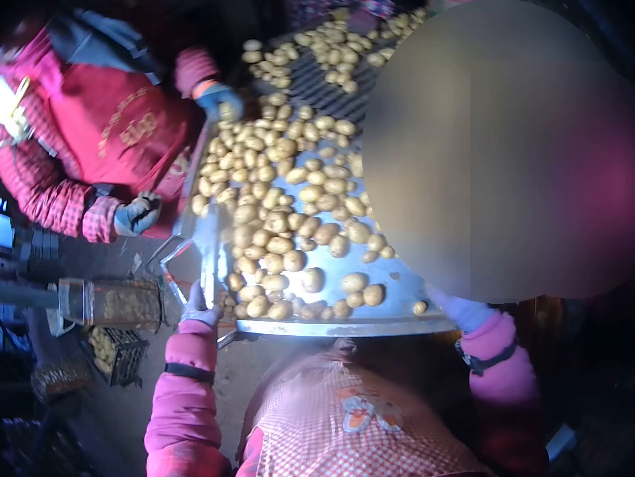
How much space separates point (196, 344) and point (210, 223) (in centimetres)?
24.8

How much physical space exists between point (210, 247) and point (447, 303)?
1.424 feet

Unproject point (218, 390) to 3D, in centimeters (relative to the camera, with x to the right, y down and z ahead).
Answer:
(-56.7, 86.6, 112.8)

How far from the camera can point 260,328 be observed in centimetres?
44.9

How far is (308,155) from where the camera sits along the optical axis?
1.800 ft

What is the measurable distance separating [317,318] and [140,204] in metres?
0.421

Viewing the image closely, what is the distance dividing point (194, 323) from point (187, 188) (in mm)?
330

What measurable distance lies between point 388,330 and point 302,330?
159mm

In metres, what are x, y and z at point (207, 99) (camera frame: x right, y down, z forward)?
(-0.246, -0.318, 0.453)

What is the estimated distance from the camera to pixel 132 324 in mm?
1127

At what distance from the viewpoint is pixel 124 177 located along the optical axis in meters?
0.429

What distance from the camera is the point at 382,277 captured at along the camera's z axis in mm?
487

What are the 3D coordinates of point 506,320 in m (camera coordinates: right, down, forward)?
(0.271, 0.112, 0.259)

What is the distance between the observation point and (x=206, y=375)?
31.6 cm

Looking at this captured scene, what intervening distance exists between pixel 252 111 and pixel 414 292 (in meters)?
0.604

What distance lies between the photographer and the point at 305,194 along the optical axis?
510 mm

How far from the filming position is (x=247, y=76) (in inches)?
24.07

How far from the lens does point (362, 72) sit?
0.584 metres
